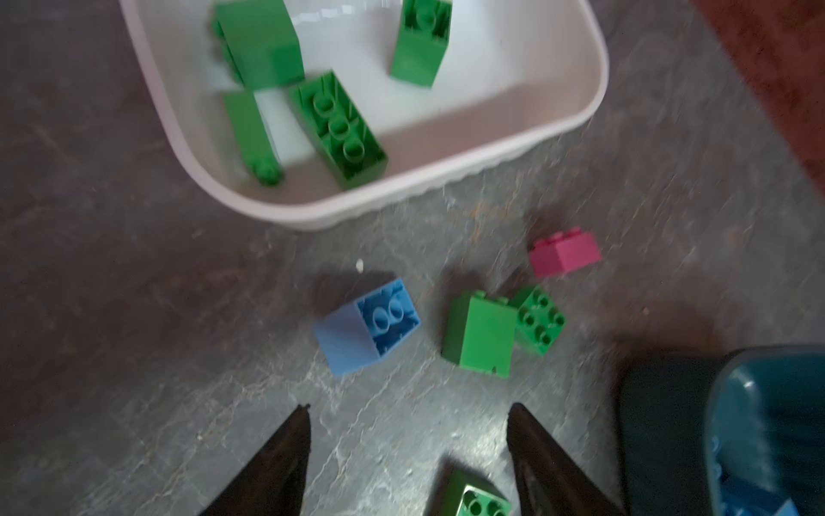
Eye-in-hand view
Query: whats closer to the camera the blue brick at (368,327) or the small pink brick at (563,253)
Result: The blue brick sits closer.
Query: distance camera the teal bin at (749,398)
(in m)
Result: Close to 0.24 metres.
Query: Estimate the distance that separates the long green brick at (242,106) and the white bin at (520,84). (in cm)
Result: Approximately 20 centimetres.
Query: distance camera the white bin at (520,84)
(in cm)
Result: It's about 24 centimetres away.
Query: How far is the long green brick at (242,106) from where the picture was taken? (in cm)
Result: The depth is 16 centimetres.
